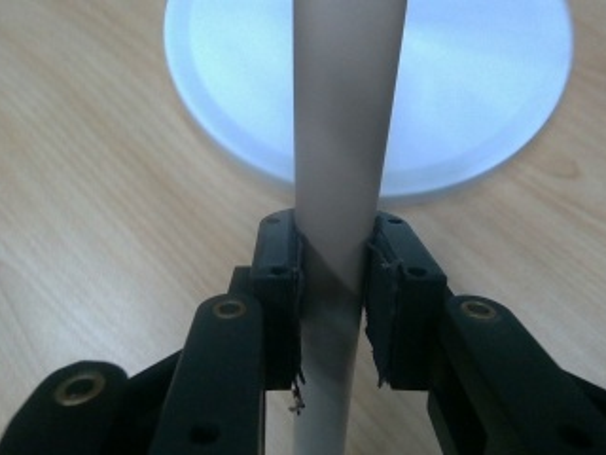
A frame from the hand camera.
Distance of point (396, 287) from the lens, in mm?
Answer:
76 mm
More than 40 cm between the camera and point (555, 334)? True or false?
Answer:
False
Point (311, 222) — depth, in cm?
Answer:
8.5 cm
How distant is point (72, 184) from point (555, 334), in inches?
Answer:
8.9 in
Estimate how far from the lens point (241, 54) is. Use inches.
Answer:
8.4 in
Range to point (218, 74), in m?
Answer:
0.208 m
